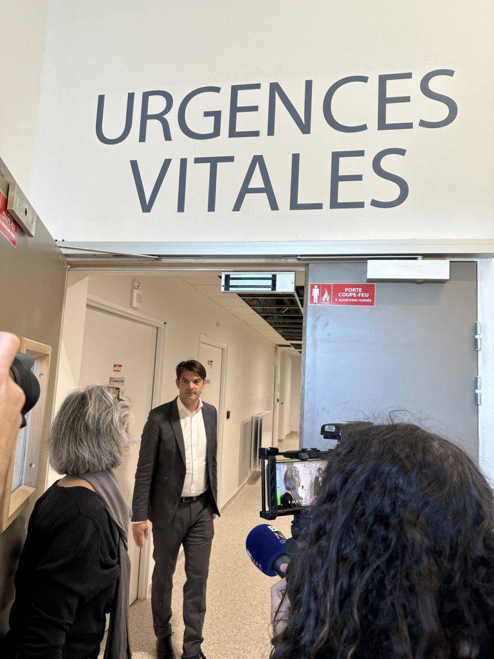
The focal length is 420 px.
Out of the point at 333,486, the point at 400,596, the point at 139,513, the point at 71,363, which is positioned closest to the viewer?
the point at 400,596

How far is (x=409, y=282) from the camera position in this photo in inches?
61.4

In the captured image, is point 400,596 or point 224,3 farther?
point 224,3

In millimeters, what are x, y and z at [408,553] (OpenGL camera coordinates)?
(207, -286, -541)

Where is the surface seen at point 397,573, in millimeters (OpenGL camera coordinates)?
(194, -313, -545)

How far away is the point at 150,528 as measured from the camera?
10.2 ft

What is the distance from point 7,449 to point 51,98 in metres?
1.87

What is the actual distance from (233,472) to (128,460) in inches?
111

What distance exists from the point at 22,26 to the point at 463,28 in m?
1.73

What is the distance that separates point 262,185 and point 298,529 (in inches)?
49.5

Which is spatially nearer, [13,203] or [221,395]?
[13,203]

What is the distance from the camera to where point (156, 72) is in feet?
6.04

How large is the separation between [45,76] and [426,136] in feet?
5.45

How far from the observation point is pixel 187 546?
2.50 meters

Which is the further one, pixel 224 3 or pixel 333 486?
pixel 224 3

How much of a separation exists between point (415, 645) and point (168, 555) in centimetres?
225

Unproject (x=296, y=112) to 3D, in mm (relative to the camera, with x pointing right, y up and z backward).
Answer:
(201, 875, -1712)

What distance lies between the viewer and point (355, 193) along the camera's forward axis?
5.34ft

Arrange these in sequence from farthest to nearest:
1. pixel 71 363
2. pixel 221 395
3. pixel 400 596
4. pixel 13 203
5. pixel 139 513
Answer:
pixel 221 395, pixel 139 513, pixel 71 363, pixel 13 203, pixel 400 596

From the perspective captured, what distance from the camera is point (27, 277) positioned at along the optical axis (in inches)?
50.2

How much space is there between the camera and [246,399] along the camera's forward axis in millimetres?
6266

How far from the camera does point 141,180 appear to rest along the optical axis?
1803mm

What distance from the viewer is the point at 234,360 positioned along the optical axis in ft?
18.0
